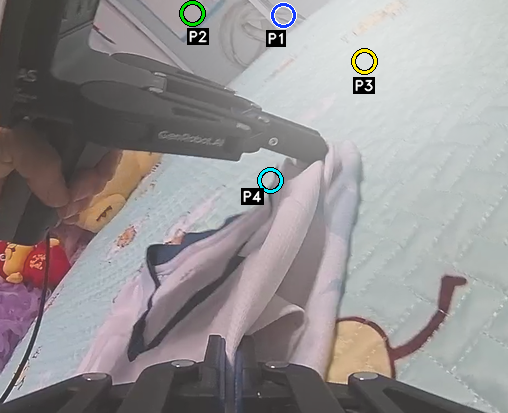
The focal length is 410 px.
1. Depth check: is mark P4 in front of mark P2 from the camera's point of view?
yes
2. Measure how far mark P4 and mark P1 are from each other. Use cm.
roughly 212.9 centimetres
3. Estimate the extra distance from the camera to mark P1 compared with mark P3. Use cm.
roughly 176.2 centimetres
